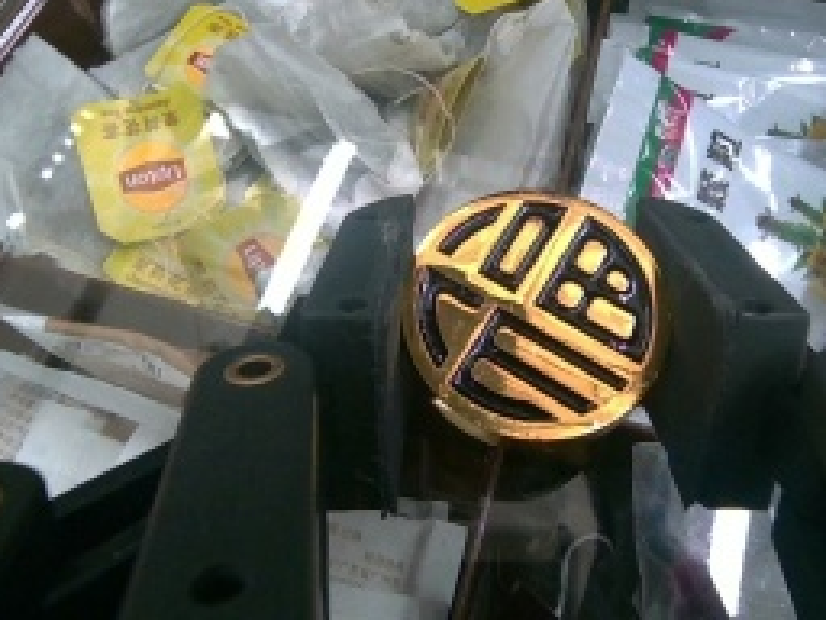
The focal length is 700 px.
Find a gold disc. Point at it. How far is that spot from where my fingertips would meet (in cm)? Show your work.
Where the fingertips would meet: pixel (517, 279), depth ~ 11.4 cm
Gold disc: pixel (537, 318), depth ~ 9.0 cm
Ahead = object depth - fingertip depth = 9.0 - 11.4 = -2.4 cm
Right of the fingertips ~ 0.0 cm
Down from the fingertips ~ 0.3 cm
Straight-line distance = sqrt(ahead**2 + right**2 + down**2) = sqrt((-2.4)**2 + 0.0**2 + 0.3**2) = 2.4 cm
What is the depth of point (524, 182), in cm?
14.1
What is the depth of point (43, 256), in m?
0.132
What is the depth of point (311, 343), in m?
0.076
